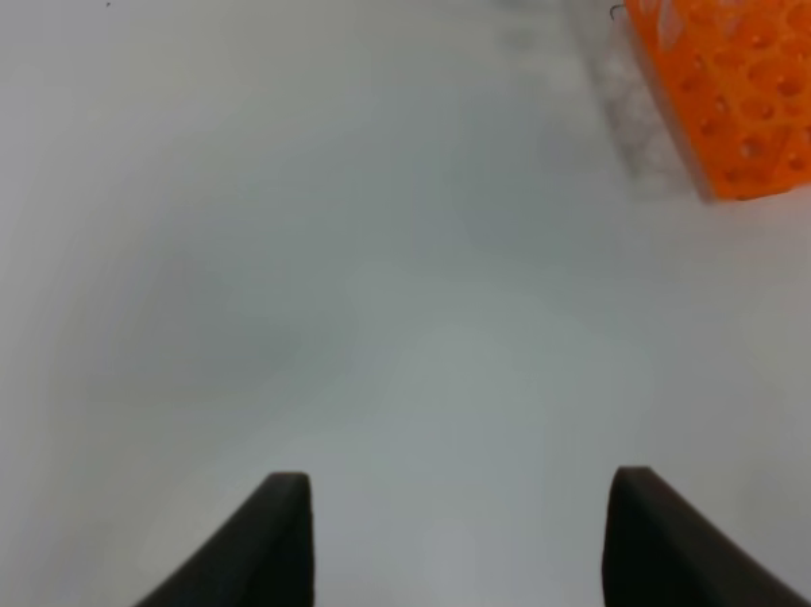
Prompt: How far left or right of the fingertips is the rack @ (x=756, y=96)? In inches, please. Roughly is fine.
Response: About 6 in right, I think.

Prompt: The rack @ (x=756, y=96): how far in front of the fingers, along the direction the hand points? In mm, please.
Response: About 305 mm, forward only.

